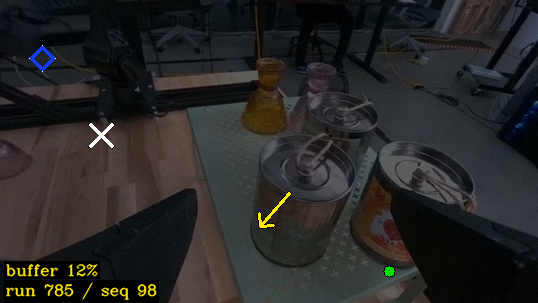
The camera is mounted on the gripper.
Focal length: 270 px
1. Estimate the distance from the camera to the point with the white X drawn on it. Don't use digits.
five hundred sixty-seven millimetres
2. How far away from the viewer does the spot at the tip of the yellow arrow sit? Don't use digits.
two hundred twenty-nine millimetres
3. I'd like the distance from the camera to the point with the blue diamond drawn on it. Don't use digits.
two thousand five hundred thirty-nine millimetres
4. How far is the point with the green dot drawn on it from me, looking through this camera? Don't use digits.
two hundred forty-three millimetres
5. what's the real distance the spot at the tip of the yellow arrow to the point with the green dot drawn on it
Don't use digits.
one hundred twenty-five millimetres
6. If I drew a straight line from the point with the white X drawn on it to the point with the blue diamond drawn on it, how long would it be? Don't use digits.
two thousand eight hundred fifteen millimetres
